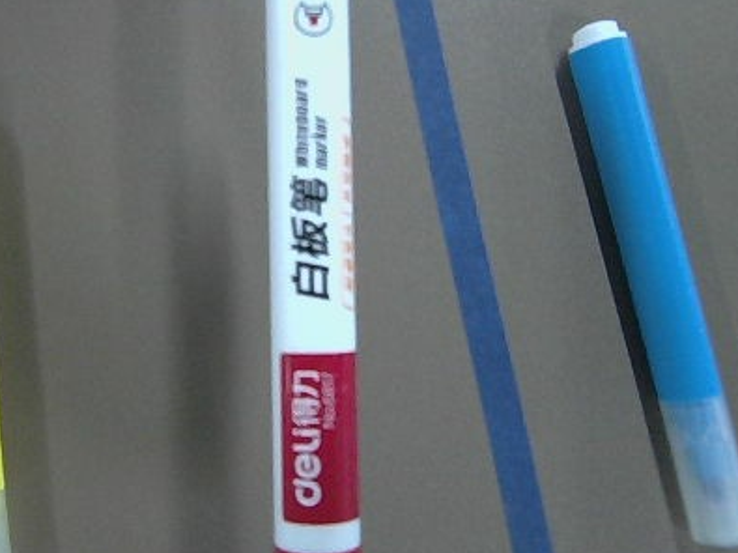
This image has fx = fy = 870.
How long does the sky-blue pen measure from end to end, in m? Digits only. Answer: 0.132
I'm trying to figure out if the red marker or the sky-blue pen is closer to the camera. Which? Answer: red marker
